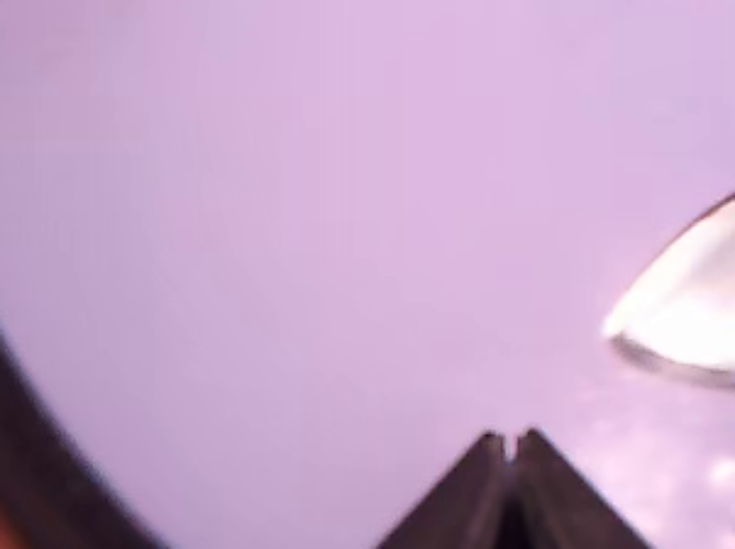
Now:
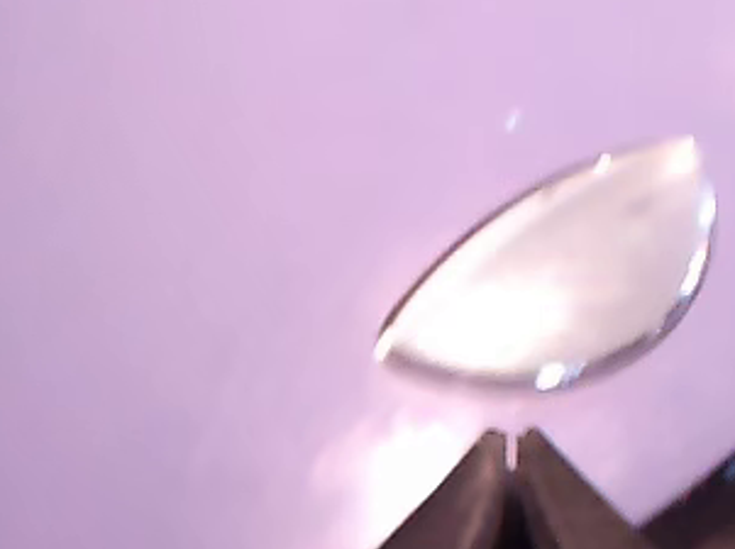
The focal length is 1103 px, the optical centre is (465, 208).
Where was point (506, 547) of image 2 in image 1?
on the gripper
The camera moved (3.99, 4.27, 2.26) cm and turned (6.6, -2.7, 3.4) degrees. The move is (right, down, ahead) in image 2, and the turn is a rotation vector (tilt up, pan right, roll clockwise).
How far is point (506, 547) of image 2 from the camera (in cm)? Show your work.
Match in image 1: it moves with the camera, so can't triangulate
Depth: about 11.5 cm
